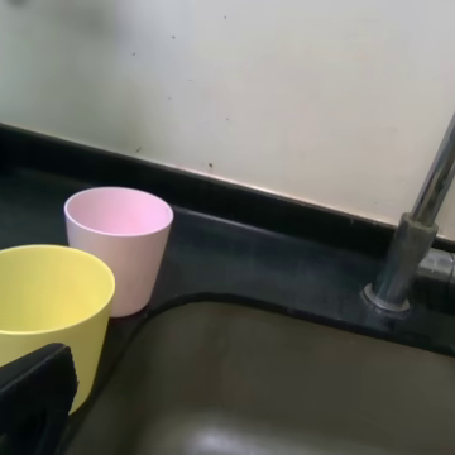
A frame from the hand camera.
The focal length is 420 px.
Best lateral move for the gripper to clear the faucet: left.
versus the faucet, the yellow cup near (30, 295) in camera depth: closer
To place the yellow cup at the faucet, the robot would have to move it horizontally to the right in the image.
